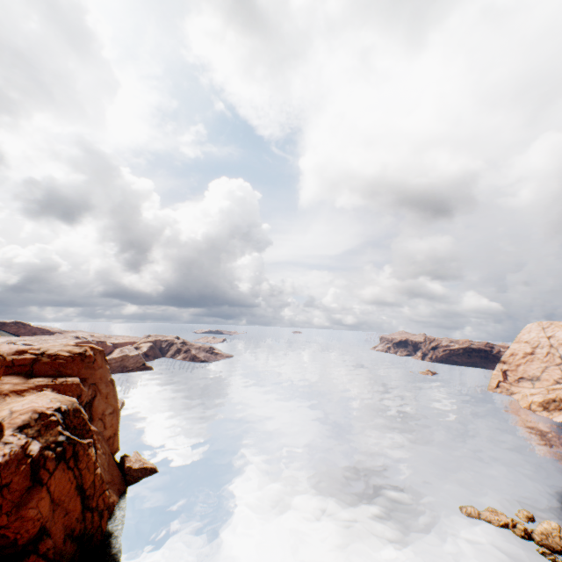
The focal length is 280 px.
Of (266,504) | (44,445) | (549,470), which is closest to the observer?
(44,445)

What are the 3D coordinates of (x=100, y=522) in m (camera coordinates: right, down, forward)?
(-20.26, 27.06, 31.55)

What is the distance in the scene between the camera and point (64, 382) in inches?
1672

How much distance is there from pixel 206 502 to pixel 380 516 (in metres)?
23.9

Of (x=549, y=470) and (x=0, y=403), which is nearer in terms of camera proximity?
(x=0, y=403)

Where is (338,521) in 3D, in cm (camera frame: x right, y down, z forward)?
(754, 3146, 3681)

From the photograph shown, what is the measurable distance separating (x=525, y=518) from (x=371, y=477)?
793 inches

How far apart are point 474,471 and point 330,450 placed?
25459 millimetres

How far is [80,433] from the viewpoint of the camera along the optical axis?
1261 inches

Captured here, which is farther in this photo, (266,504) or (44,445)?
(266,504)

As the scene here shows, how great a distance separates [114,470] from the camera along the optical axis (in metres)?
41.7

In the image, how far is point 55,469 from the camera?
2630 centimetres

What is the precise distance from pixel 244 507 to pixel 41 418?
2770 cm

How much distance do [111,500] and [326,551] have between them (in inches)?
1097

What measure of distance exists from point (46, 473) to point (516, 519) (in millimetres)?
57119

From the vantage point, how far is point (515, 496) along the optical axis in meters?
43.5

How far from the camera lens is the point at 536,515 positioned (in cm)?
3938

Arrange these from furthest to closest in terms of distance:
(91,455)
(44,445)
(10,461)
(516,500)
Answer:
(516,500), (91,455), (44,445), (10,461)

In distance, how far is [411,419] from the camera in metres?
74.9

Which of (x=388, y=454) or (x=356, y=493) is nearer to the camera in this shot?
(x=356, y=493)

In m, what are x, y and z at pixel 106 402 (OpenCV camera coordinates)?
(-31.21, 21.78, 50.31)

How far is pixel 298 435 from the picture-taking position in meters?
61.9

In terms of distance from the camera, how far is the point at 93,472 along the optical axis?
31.3m
